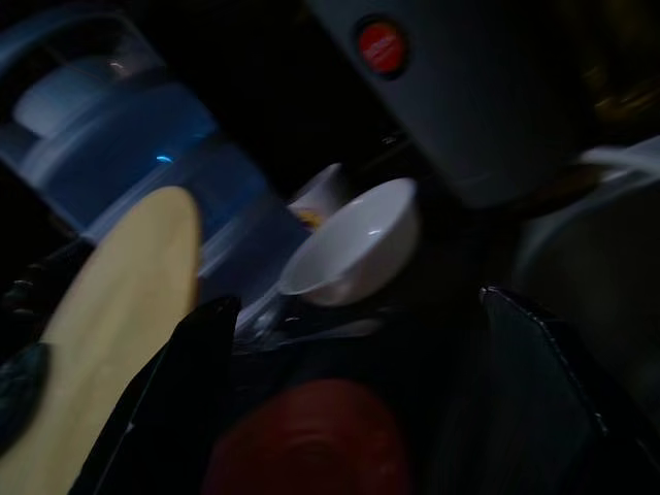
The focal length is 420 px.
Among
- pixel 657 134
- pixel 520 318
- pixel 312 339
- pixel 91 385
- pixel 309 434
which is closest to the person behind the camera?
pixel 520 318

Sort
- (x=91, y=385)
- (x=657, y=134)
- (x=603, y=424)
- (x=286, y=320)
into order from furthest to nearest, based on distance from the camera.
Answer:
1. (x=286, y=320)
2. (x=657, y=134)
3. (x=91, y=385)
4. (x=603, y=424)

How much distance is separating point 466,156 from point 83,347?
0.301m

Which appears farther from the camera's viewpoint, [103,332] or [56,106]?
[56,106]

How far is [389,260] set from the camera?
0.347 m

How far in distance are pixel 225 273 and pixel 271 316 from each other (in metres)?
0.095

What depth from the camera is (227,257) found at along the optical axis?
0.536 m

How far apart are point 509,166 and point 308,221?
0.931 feet

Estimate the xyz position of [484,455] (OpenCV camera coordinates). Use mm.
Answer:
(82, 116, 221)

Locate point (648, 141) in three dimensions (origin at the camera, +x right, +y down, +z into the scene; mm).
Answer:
(234, -72, 304)

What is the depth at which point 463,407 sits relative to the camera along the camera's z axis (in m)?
0.235

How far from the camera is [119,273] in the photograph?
237 millimetres

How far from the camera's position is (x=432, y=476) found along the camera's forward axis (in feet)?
0.675

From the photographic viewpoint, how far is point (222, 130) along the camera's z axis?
57.3cm

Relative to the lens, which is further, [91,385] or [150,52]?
[150,52]

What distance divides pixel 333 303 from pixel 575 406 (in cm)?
30.6

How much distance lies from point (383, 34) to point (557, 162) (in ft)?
0.555

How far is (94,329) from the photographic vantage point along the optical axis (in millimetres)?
230

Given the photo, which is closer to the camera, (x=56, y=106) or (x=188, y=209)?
(x=188, y=209)

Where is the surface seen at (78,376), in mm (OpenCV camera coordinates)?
(-135, 74, 219)

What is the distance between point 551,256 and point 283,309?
11.54 inches

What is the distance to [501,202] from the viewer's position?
0.353 metres

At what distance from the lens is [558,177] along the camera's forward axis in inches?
13.28
